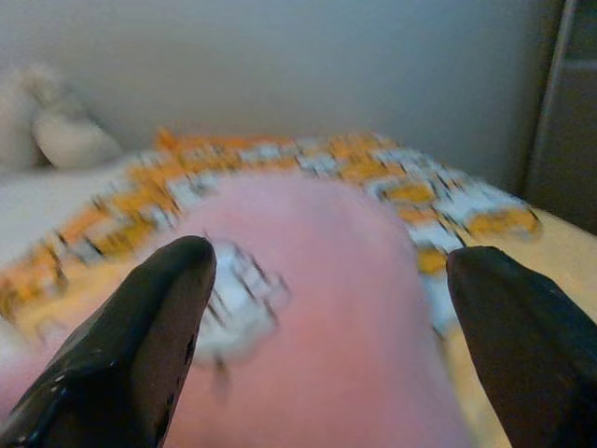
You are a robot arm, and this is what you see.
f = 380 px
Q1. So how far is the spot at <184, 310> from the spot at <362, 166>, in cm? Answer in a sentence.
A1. Measured point to point, the spot at <184, 310> and the spot at <362, 166> are 85.5 cm apart.

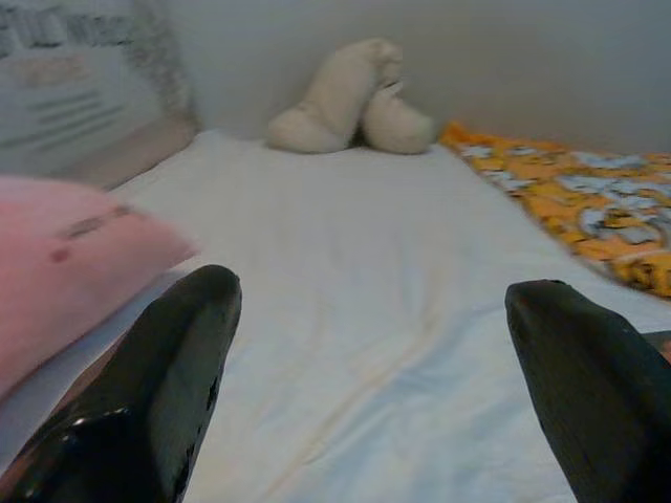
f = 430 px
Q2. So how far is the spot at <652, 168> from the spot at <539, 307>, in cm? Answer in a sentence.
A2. Measured point to point, the spot at <652, 168> and the spot at <539, 307> are 139.2 cm apart.

